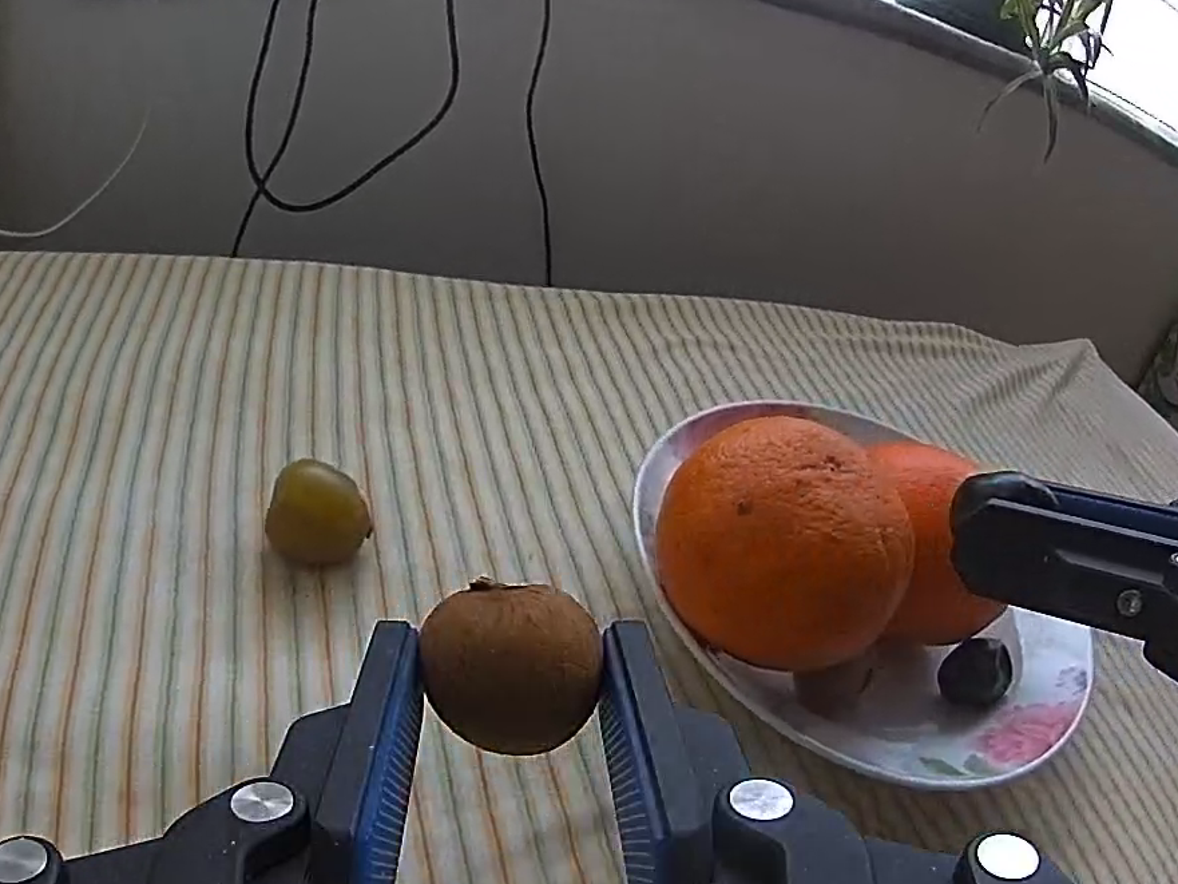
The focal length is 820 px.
Prompt: Planning a pinch grasp on the brown fuzzy kiwi-like fruit at (508, 653): how wide is it in cm? Tell me briefly.
Response: 2.5 cm

Prompt: What's the camera depth reading for the floral plate in cm? Tell me briefly.
Response: Around 21.9 cm.

